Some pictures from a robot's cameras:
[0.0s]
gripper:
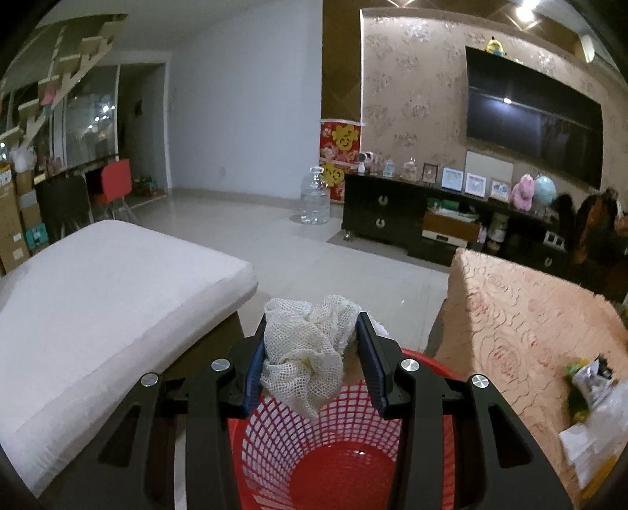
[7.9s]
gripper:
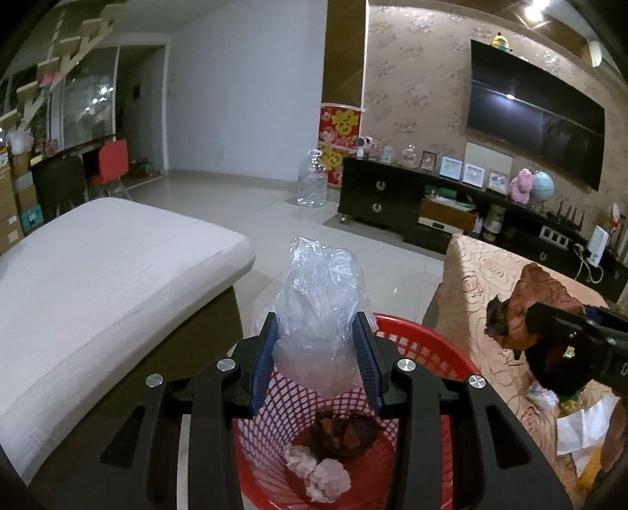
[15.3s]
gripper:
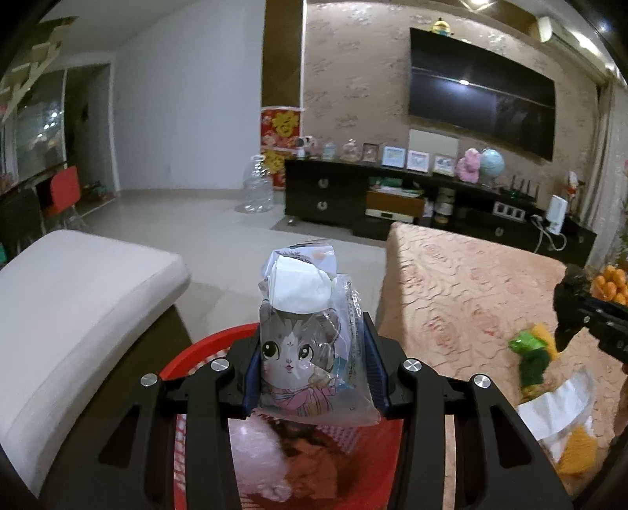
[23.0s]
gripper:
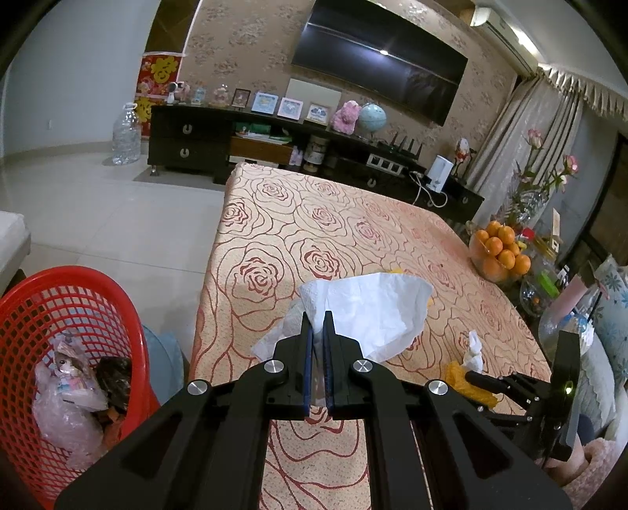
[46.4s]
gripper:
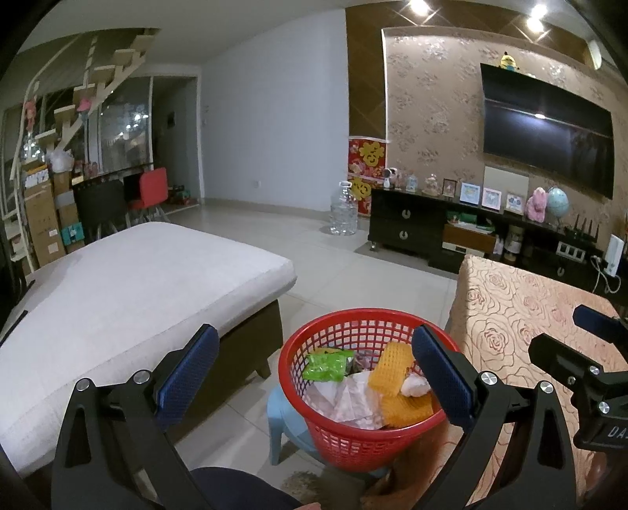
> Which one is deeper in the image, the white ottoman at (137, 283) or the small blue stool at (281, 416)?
white ottoman
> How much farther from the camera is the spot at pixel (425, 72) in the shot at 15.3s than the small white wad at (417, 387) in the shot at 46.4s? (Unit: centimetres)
83.9
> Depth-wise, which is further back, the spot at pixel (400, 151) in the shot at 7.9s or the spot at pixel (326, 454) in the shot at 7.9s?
spot at pixel (400, 151) in the shot at 7.9s
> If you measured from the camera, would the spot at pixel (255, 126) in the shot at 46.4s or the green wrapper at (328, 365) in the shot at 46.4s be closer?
green wrapper at (328, 365) in the shot at 46.4s
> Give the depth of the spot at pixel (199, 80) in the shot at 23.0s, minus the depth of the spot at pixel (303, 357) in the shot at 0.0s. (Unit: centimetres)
108.7
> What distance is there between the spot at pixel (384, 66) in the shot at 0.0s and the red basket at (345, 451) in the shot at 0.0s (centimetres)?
205.7
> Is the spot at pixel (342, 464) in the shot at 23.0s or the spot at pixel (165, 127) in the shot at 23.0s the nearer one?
spot at pixel (342, 464) in the shot at 23.0s
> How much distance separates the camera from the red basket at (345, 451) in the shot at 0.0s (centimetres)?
26.1
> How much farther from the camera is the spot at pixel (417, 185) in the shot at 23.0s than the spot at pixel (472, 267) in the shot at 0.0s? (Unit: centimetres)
92.8
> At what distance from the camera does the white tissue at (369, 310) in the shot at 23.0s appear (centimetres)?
14.8
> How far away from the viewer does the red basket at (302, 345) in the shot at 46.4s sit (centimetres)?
29.4
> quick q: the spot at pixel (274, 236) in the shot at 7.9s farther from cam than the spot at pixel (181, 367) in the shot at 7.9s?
Yes.
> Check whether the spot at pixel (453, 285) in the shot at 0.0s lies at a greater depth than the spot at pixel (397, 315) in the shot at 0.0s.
No.
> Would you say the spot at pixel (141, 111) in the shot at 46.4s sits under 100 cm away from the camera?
No.
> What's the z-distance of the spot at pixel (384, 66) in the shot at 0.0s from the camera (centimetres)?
131.1
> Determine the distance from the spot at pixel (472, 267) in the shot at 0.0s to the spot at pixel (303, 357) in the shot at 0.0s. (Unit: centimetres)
56.6
